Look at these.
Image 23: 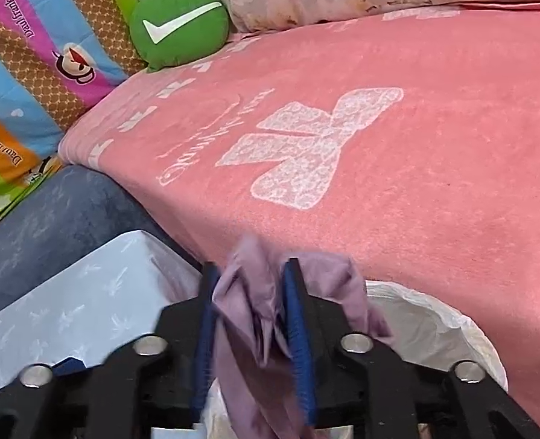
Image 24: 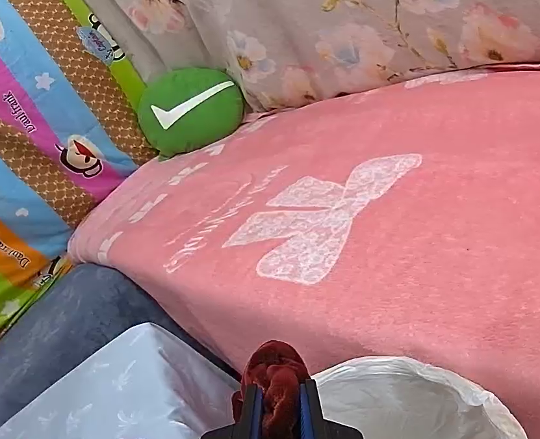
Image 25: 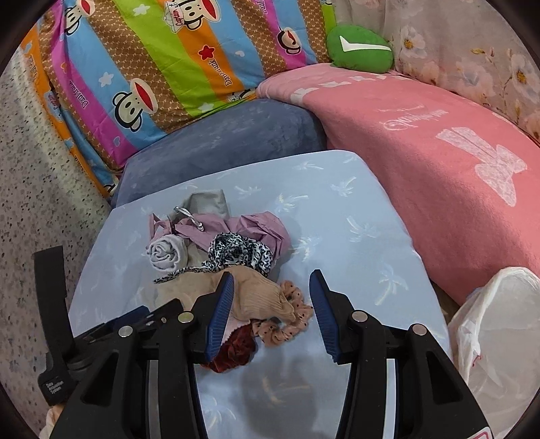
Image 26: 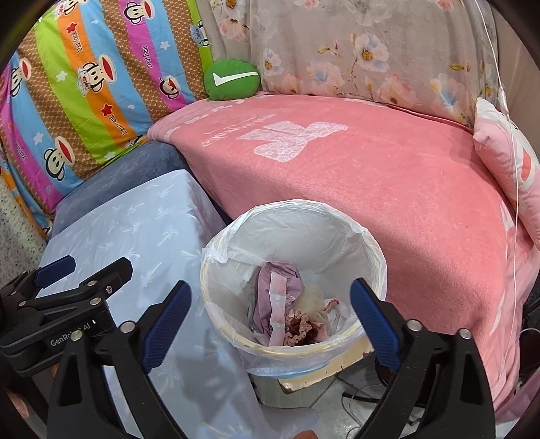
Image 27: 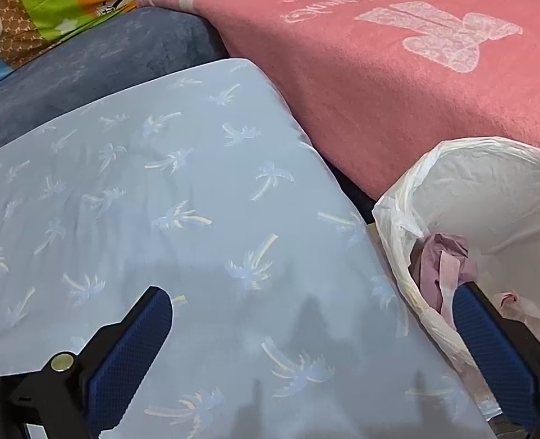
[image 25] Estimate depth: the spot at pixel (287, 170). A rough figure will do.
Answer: The depth is 38 centimeters.
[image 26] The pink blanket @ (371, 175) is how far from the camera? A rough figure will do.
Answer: Somewhere near 34 centimeters.
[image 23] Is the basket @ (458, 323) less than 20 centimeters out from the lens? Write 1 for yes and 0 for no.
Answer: 0
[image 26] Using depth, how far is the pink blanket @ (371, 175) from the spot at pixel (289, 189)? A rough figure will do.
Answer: I'd say 15 centimeters.
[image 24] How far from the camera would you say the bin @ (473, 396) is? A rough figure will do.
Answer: The camera is 24 centimeters from the bin @ (473, 396).
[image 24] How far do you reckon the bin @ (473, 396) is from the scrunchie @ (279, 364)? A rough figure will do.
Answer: Roughly 20 centimeters in a straight line.
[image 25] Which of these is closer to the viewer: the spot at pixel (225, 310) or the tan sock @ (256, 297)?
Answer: The spot at pixel (225, 310) is the nearer one.
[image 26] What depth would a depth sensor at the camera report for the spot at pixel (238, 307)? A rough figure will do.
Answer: 35 centimeters or so.
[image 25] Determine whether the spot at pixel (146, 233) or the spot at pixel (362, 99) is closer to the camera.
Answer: The spot at pixel (146, 233) is the nearer one.
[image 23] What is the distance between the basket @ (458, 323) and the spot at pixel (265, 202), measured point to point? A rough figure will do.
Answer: About 27 centimeters.
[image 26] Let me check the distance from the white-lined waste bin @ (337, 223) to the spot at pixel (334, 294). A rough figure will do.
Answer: My estimate is 18 centimeters.
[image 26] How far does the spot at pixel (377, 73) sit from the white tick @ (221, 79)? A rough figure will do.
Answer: It's about 88 centimeters.
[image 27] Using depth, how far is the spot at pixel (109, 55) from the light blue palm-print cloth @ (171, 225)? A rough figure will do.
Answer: Somewhere around 58 centimeters.
